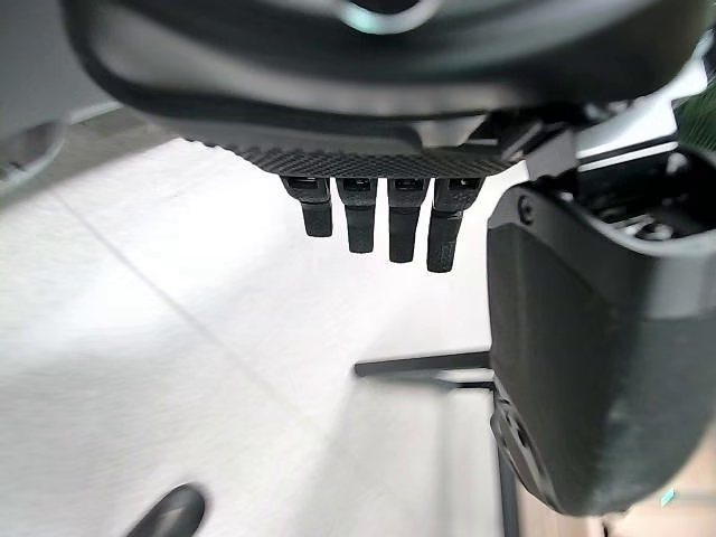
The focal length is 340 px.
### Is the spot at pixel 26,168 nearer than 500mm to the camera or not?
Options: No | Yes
Yes

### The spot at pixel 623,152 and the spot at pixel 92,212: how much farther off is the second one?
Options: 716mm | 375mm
375mm

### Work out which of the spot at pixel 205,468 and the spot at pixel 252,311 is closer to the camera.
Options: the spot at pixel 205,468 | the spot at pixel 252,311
the spot at pixel 205,468

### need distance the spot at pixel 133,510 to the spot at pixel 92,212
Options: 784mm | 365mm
365mm

